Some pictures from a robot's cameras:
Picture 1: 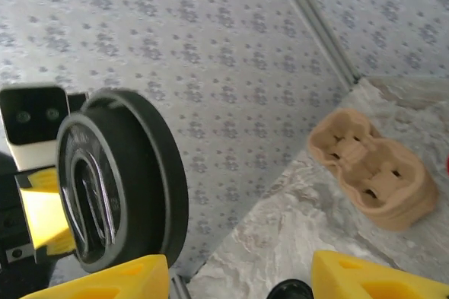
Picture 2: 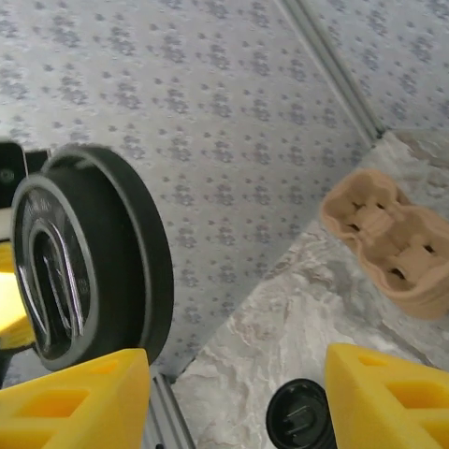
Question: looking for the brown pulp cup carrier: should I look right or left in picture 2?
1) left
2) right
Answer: 2

